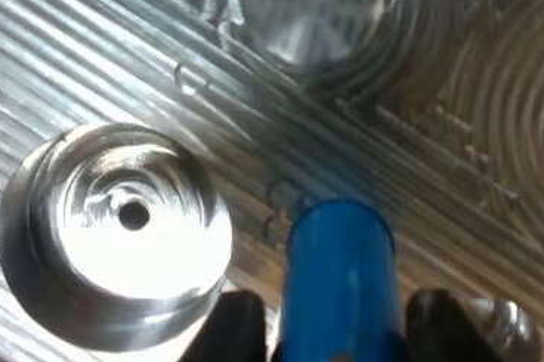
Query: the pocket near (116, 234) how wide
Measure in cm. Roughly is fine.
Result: 4cm
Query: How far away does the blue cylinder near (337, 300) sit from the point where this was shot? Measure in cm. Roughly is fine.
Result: 11cm
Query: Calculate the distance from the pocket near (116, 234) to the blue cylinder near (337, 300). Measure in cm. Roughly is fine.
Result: 6cm
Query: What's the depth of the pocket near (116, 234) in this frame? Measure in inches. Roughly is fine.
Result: 6in
